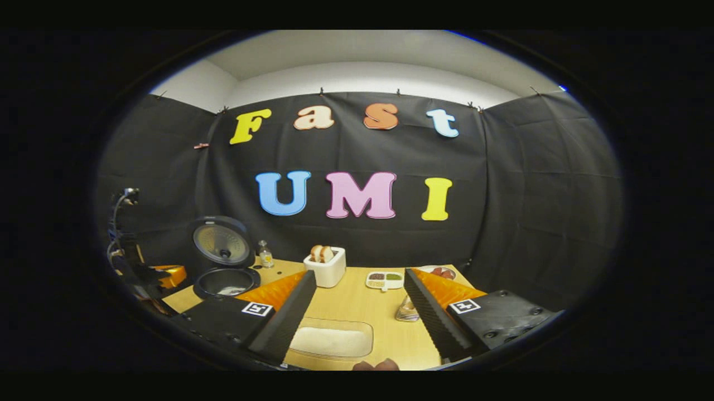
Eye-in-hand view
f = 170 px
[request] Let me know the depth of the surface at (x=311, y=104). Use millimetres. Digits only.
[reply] 739
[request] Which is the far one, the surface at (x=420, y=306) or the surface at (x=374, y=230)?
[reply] surface at (x=374, y=230)
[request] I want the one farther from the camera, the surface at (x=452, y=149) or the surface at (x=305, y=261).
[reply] surface at (x=452, y=149)
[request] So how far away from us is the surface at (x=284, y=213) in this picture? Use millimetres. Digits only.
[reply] 865
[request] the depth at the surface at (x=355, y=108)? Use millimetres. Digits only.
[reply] 742
